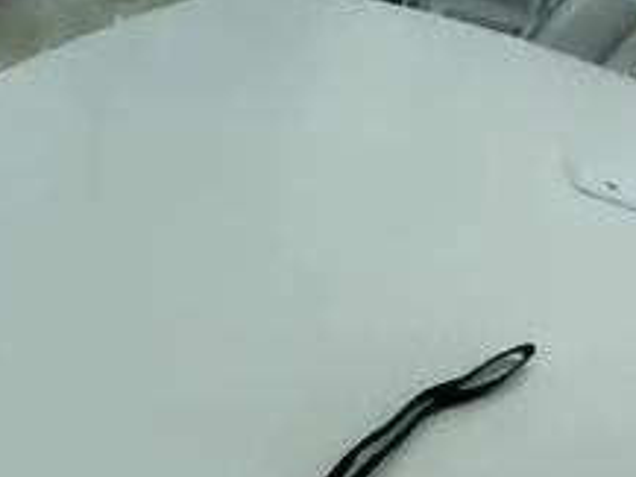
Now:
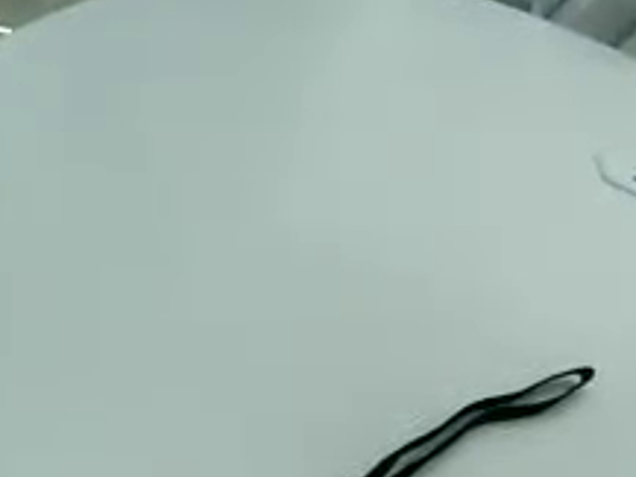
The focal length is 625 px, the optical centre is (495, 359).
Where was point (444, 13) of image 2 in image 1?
[427, 39]
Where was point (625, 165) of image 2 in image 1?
[602, 173]
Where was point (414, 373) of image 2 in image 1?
[393, 383]
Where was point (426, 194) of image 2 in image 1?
[407, 213]
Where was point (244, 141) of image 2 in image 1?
[227, 170]
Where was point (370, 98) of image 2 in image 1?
[352, 123]
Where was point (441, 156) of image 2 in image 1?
[422, 176]
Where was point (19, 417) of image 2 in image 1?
[7, 434]
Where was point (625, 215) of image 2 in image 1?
[610, 224]
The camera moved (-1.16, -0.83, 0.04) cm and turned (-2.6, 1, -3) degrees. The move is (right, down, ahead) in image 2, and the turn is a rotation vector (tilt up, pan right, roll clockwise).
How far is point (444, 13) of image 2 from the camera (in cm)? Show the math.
Match in image 1: (427, 39)
Lens distortion: too large to triangulate
Estimated depth ≈ 66.6 cm
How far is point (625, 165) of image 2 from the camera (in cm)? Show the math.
Match in image 1: (602, 173)
Lens distortion: too large to triangulate
Estimated depth ≈ 46.9 cm
